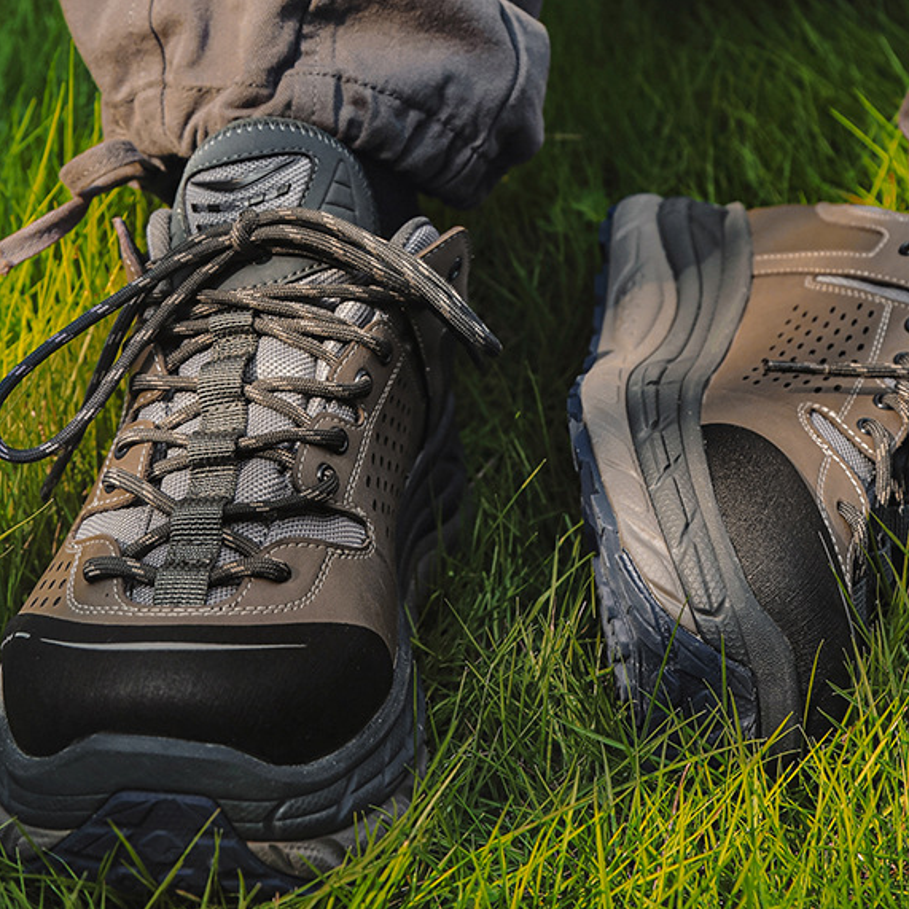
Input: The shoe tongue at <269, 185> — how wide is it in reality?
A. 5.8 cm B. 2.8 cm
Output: A
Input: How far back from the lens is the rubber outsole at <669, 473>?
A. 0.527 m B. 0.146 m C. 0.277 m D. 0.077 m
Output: A
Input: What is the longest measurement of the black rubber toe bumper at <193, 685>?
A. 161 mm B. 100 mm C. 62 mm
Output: B
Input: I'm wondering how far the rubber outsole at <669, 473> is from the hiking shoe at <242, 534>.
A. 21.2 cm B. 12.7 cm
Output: B
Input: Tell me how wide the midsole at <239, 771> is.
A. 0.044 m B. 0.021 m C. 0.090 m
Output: C
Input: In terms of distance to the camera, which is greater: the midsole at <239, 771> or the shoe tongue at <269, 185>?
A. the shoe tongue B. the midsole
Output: A
